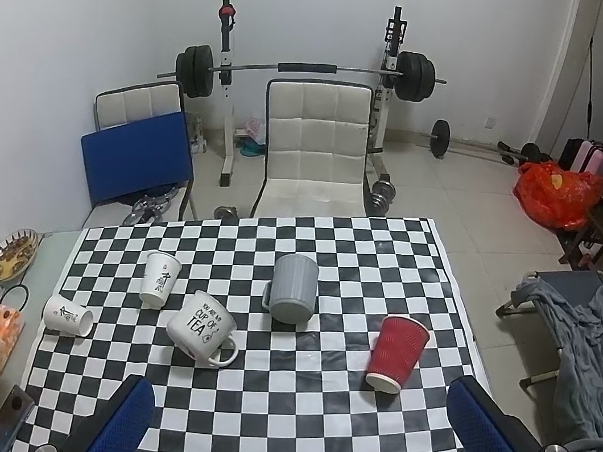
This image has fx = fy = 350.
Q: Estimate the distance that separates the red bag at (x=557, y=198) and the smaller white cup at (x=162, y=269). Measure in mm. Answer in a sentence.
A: The vector from the red bag at (x=557, y=198) to the smaller white cup at (x=162, y=269) has a length of 2329 mm.
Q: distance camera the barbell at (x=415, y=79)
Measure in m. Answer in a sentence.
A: The distance from the camera to the barbell at (x=415, y=79) is 1.754 m.
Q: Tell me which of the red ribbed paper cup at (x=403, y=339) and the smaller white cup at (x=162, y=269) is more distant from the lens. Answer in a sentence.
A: Of the red ribbed paper cup at (x=403, y=339) and the smaller white cup at (x=162, y=269), the camera is farther from the smaller white cup.
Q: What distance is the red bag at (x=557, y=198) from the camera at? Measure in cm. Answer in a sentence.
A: The distance from the camera to the red bag at (x=557, y=198) is 181.8 cm.
